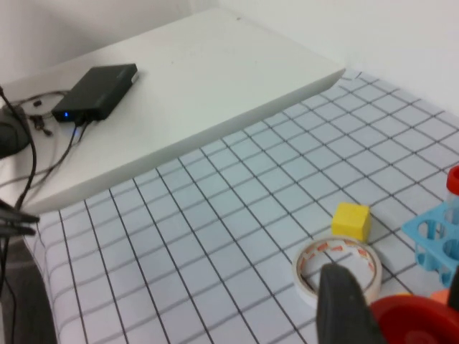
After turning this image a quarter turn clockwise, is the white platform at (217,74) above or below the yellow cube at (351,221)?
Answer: above
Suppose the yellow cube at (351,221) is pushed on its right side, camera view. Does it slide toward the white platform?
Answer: yes
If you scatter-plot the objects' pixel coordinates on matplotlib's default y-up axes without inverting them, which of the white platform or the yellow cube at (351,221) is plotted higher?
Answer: the yellow cube
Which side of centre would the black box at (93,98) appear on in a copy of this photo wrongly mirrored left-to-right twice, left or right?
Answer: left
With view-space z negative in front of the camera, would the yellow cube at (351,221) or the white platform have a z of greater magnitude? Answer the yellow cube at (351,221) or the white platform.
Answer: the white platform
